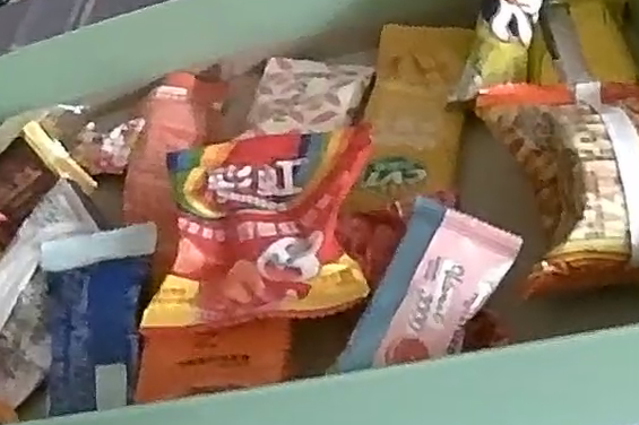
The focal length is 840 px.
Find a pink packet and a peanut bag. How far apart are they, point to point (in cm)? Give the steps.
Pink packet: at (435, 295), depth ≈ 27.2 cm
Peanut bag: at (616, 193), depth ≈ 26.1 cm
Difference across the image ≈ 6.7 cm
Depth difference = 27.2 − 26.1 = 1.1 cm
Straight-line distance = √(difference across the image² + depth difference²) = √(6.7² + 1.1²) = 6.8 cm
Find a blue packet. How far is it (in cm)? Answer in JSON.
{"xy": [91, 323], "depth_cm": 30.8}
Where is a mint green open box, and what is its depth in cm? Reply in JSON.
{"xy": [322, 419], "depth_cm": 25.6}
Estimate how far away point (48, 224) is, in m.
0.341
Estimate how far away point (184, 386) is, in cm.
29.0
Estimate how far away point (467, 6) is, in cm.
39.8
